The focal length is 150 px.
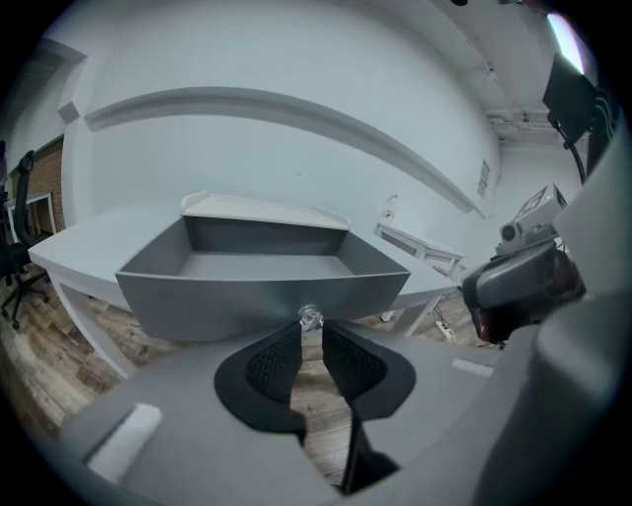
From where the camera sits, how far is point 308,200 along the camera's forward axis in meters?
1.113

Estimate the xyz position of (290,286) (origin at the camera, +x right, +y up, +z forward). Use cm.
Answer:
(-1.7, -2.4, 10.3)

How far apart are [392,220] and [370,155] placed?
60.3 cm

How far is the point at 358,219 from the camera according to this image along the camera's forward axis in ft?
4.180

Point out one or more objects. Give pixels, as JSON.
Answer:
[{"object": "small clear knob", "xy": [310, 316]}, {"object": "drawer", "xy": [263, 283]}]

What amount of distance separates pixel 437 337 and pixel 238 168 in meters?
2.170

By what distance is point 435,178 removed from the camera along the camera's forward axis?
4.157ft

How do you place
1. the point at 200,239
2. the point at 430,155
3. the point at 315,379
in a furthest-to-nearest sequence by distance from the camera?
the point at 430,155, the point at 315,379, the point at 200,239

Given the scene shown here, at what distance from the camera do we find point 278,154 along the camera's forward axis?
0.933m

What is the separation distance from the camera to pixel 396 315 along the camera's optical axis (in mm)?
1265

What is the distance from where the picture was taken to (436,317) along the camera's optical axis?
4.247ft

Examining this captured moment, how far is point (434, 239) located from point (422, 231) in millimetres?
333

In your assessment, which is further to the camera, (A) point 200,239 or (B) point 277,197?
(B) point 277,197

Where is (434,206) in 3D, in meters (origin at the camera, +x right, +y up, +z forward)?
(1.383, 0.540, 1.418)

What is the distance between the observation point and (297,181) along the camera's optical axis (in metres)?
1.040

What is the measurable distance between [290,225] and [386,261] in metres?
0.133

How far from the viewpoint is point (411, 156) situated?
1078 millimetres
